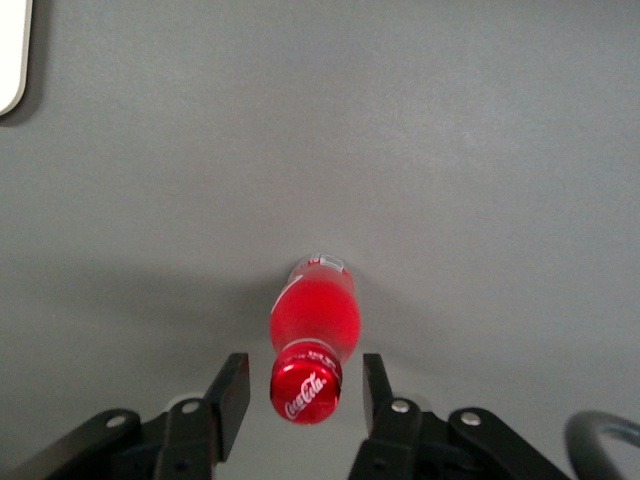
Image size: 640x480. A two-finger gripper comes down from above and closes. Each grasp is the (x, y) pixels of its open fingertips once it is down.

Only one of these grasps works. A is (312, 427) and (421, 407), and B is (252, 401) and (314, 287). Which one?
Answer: B

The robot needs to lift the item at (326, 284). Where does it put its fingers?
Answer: [[249, 349], [369, 355]]

